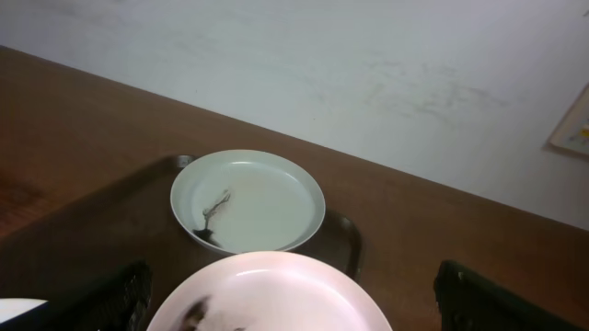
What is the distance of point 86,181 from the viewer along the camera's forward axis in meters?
0.37

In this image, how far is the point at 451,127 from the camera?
0.57 meters

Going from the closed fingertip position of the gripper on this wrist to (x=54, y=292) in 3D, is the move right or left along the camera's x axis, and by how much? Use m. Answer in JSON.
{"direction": "left", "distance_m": 0.195}

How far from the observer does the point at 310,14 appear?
54.6 cm

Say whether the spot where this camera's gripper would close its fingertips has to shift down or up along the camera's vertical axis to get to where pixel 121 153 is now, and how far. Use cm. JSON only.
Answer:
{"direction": "up", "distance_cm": 5.2}

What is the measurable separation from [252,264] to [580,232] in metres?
0.67

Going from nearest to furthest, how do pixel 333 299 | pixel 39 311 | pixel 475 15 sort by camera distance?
pixel 39 311
pixel 333 299
pixel 475 15

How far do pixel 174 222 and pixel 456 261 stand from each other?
1.227 feet

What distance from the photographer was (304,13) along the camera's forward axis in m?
0.55

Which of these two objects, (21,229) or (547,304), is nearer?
(21,229)

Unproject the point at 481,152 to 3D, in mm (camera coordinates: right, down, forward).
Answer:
(373, -24, 582)

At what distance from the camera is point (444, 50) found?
0.53m

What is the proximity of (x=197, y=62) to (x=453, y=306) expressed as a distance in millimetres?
649

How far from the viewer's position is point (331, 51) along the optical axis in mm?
565

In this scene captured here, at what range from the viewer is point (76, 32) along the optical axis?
659 millimetres

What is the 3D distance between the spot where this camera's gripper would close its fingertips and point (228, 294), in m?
0.20

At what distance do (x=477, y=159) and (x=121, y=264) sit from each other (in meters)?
0.62

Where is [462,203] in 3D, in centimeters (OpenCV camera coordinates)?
(32.5, 7.5, 56.5)

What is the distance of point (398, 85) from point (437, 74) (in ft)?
0.23

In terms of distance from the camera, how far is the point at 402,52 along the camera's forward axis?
1.772 ft

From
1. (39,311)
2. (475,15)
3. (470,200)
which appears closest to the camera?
(39,311)

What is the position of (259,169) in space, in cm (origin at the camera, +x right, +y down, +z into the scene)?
(-4.9, 0.8, 44.5)

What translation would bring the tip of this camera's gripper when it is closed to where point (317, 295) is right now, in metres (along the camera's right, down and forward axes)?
(0.025, 0.090, 0.188)

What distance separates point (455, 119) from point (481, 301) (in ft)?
1.89

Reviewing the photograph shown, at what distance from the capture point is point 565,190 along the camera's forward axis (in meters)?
0.58

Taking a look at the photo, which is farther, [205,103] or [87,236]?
[205,103]
